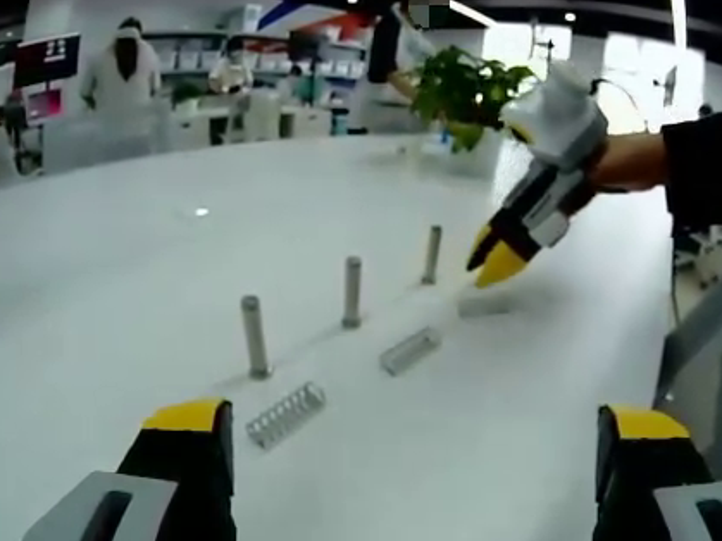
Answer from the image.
(1) Could you estimate how much farther point (x=662, y=245) is from the camera than point (x=338, y=479), in millimetres? Tell me briefly.
Solution: About 327mm.
(2) How much distance separates the camera from point (x=536, y=261), in millimetres? Tell me briefly.
Solution: Looks like 421mm.
(3) Now determine: point (x=250, y=462) or point (x=634, y=167), which is farther from the camera? Answer in a sentence.
Solution: Point (x=634, y=167) is farther.
(4) Measure how far point (x=634, y=167) and point (x=662, y=245) are from each other. I need it in millimetres. Answer in a sentence.
Solution: They're about 419mm apart.
(5) What's the distance from my viewpoint to point (x=254, y=198), in millimetres? Tell me briefly.
Solution: 587mm or so.
(6) So how far away from us is point (x=431, y=316) in this picture, in millimetres? Tell me briefly.
Solution: About 311mm.
(7) For the log: distance between point (x=250, y=462) and point (x=431, y=316), in millimetres? Tell me briefly.
Solution: 195mm or so.
